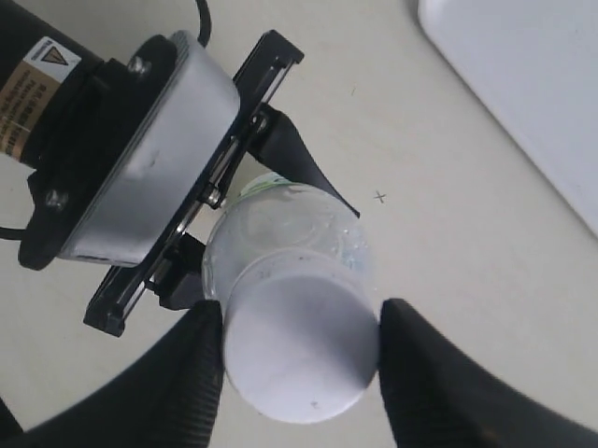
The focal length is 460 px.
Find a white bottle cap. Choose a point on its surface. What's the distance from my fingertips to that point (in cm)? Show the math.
Where the fingertips would meet: pixel (304, 335), depth ≈ 12.0 cm
White bottle cap: pixel (302, 322), depth ≈ 11.8 cm
Forward = object depth − fingertip depth = 11.8 − 12.0 = -0.2 cm
Right of the fingertips ≈ 0.0 cm
Down from the fingertips ≈ -0.4 cm
Total distance = √(forward² + right² + down²) = √((-0.2)² + 0.0² + (-0.4)²) = 0.4 cm
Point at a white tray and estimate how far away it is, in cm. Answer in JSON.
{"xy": [524, 53], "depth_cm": 35.0}
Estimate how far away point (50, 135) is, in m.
0.181
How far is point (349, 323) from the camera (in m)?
0.118
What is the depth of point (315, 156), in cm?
34.9
